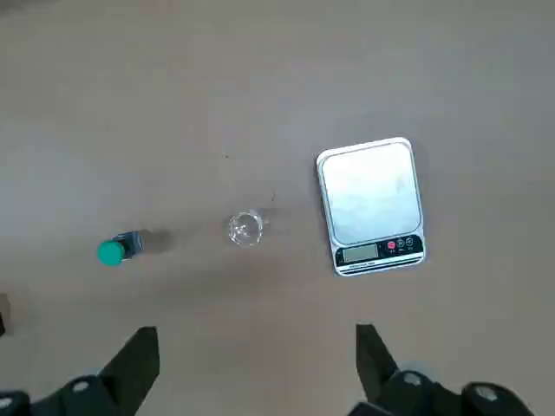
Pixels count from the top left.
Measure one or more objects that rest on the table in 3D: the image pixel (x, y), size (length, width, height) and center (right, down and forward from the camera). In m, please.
1. bottle with green cap: [124, 246], [0.038, 0.036, 0.074], [-0.242, 0.061, 0.523] m
2. silver digital scale: [370, 197], [0.202, 0.146, 0.032], [0.147, 0.002, 0.526] m

